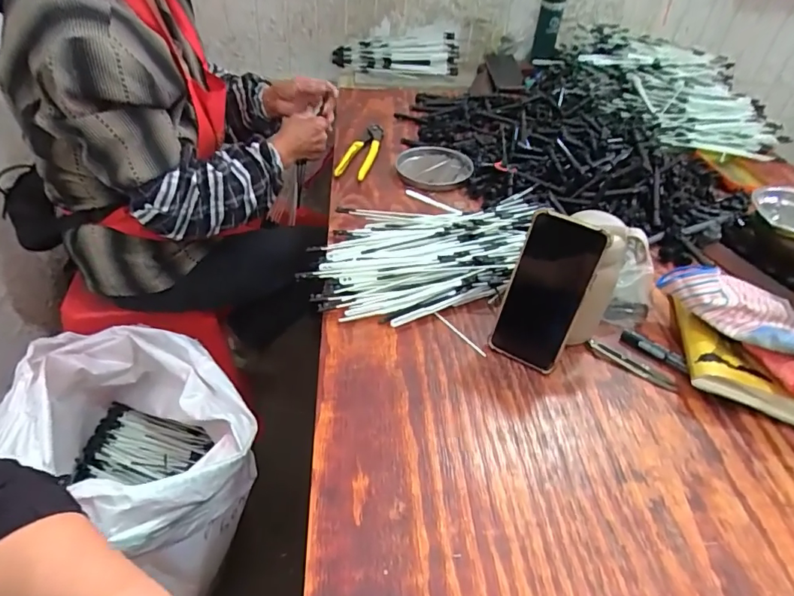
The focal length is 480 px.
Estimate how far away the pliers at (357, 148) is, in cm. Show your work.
Opposite edges: (373, 124), (337, 178)
Real size across the view ≈ 11.7 cm
Size in pixels = √((373 − 337)² + (178 − 124)²) = 65 px
Depth = focal length × real size ÷ size in pixels = 480 × 11.7 ÷ 65 = 86.4 cm
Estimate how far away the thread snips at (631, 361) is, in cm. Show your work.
Opposite edges: (588, 340), (677, 387)
Real size across the view ≈ 11.2 cm
Size in pixels = √((677 − 588)² + (387 − 340)²) = 101 px
Depth = focal length × real size ÷ size in pixels = 480 × 11.2 ÷ 101 = 53.2 cm
